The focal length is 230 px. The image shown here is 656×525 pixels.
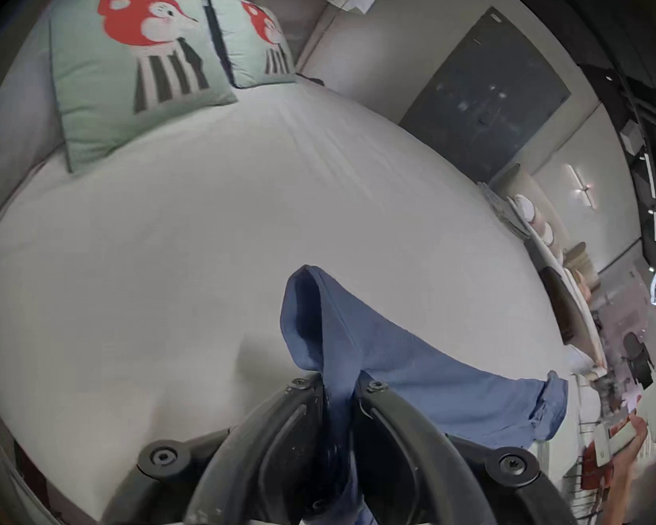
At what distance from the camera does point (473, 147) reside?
7.268ft

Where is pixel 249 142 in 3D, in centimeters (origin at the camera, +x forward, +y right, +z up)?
(35.7, -14.2, 21.4)

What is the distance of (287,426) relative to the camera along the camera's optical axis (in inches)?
2.45

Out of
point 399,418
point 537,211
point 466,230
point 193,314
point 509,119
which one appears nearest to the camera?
point 399,418

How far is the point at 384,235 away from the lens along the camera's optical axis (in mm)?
351

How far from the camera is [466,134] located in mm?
2118

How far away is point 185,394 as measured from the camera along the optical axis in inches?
5.26

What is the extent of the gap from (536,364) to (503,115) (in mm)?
2917

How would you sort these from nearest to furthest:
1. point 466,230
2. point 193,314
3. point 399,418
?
point 399,418 → point 193,314 → point 466,230

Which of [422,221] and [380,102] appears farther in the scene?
[380,102]

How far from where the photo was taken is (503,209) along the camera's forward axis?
95.4 cm

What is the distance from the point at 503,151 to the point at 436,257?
118.08 inches

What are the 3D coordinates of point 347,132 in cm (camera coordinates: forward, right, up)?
(58.6, 4.9, 37.4)

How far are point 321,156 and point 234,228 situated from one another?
0.877 feet

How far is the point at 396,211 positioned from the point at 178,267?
1.218ft

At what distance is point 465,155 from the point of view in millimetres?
2321

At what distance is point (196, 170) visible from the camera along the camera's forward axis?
269 millimetres

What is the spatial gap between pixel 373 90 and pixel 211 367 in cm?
281.5

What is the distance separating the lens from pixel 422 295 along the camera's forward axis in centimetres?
30.9

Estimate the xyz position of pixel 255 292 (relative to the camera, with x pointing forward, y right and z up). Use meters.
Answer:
(0.211, -0.071, -0.028)

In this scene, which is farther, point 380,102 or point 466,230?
point 380,102

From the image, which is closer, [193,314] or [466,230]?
[193,314]

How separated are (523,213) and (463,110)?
143.0 cm
